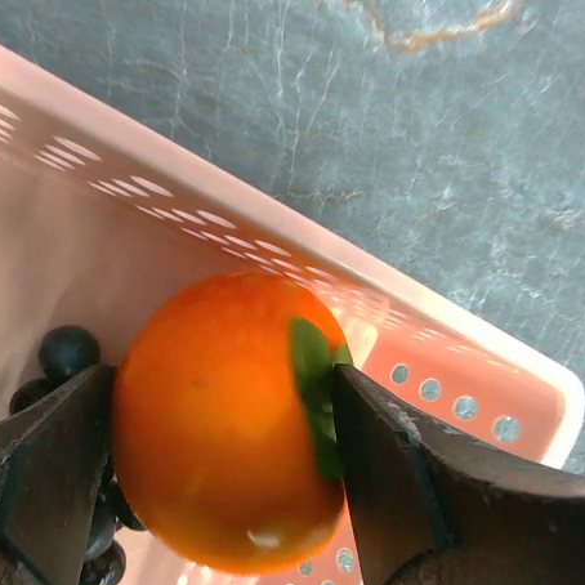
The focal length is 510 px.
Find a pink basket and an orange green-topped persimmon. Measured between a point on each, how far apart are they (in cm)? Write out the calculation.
Pink basket: pixel (36, 211), depth ≈ 15.2 cm
Orange green-topped persimmon: pixel (226, 463), depth ≈ 11.3 cm
Gap across the image ≈ 8.6 cm
Depth gap = 15.2 - 11.3 = 3.9 cm
Distance = √(gap across the image² + depth gap²) = √(8.6² + 3.9²) = 9.4 cm
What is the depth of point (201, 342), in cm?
12.2
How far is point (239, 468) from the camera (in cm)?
11.3
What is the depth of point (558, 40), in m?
0.22
